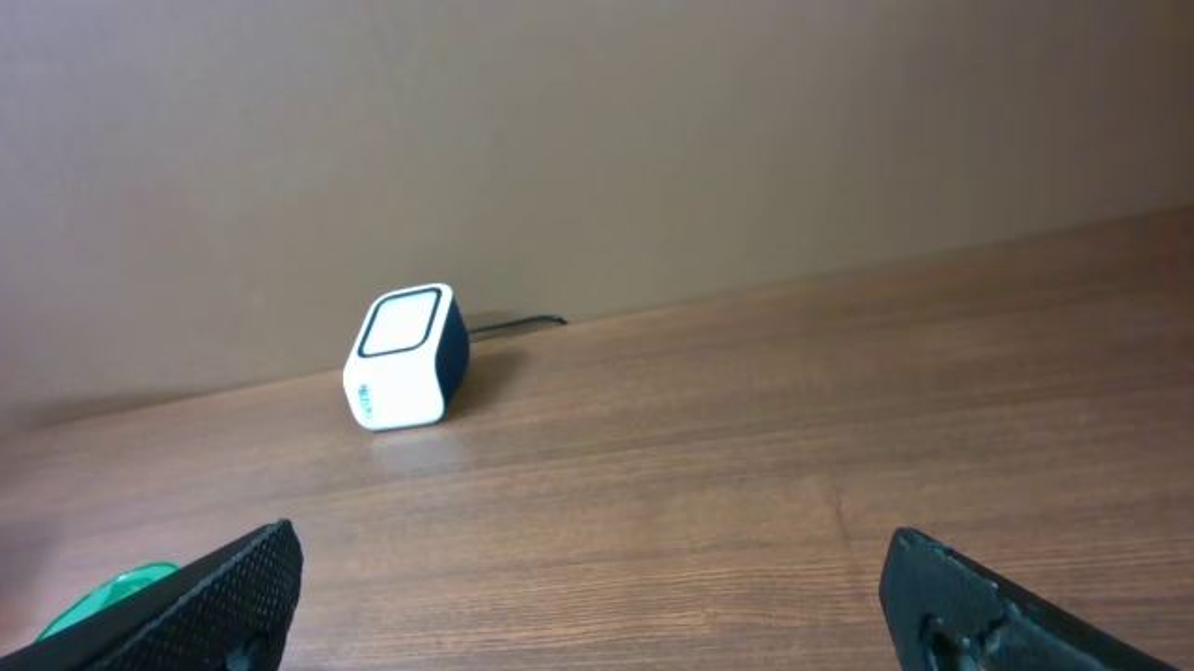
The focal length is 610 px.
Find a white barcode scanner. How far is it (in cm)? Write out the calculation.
Position in the image: (407, 360)
Endpoints: (346, 368), (470, 347)
Size in pixels = √((470 − 346)² + (368 − 347)²) = 126 px
True size ≈ 11.5 cm
Distance from the camera = focal length × true size ÷ size in pixels = 610 × 11.5 ÷ 126 = 55.7 cm
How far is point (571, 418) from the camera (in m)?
0.479
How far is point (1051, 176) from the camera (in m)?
0.540
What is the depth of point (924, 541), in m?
0.085
